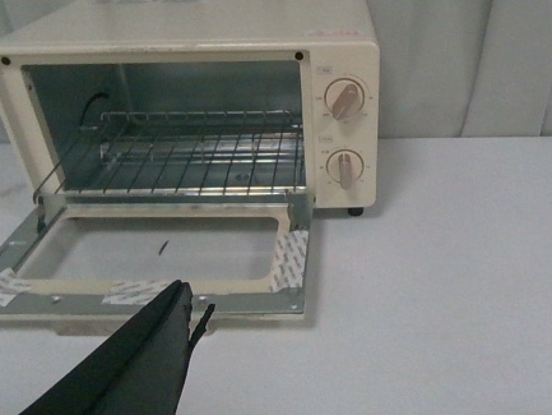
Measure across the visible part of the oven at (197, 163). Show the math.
Physical span ~ 33.2 cm
Edge pixels: (23, 166), (375, 160)
Span in pixels = sqrt((375 - 23)**2 + (166 - 160)**2) = 352 px
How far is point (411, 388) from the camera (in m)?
0.377
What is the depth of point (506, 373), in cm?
38.8
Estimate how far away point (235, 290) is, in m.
0.413
